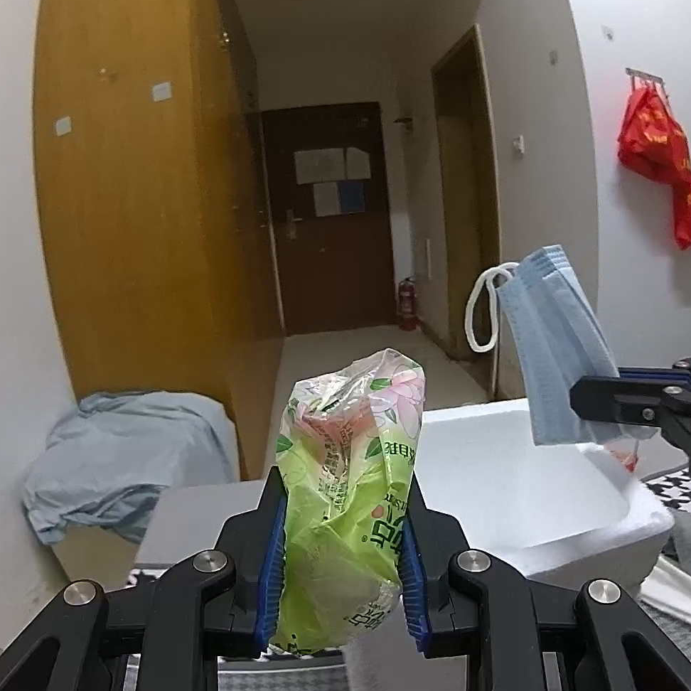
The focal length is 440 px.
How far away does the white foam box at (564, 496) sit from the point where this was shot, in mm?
262

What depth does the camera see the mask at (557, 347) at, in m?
0.176

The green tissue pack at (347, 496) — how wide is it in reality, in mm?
29

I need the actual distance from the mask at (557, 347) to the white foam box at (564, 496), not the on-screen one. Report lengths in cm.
14.3

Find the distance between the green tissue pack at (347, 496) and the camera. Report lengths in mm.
95

